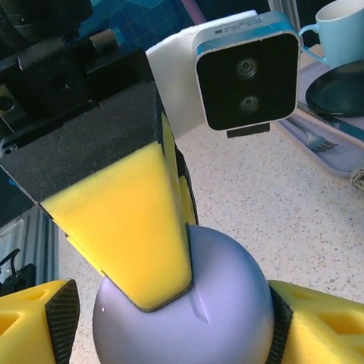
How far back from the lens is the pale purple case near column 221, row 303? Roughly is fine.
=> 7 cm
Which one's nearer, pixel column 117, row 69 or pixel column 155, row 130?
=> Pixel column 155, row 130
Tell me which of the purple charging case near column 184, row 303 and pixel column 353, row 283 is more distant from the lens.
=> Pixel column 353, row 283
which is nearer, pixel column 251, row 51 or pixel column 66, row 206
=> Pixel column 66, row 206
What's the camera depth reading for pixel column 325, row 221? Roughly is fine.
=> 38 cm
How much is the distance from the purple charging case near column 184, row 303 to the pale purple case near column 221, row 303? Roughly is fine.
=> 1 cm
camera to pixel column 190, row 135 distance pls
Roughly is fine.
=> 65 cm
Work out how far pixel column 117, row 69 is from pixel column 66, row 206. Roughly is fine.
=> 6 cm
